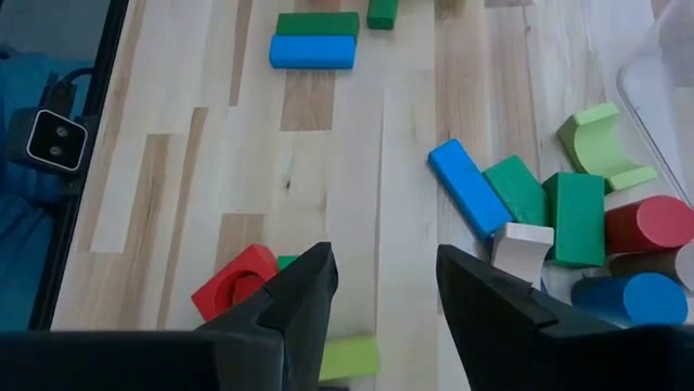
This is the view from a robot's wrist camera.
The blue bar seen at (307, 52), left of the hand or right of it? left
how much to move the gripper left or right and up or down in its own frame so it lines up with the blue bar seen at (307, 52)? left by 5.2 centimetres and up by 6.7 centimetres
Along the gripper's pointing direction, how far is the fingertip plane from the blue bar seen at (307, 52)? roughly 23.7 centimetres
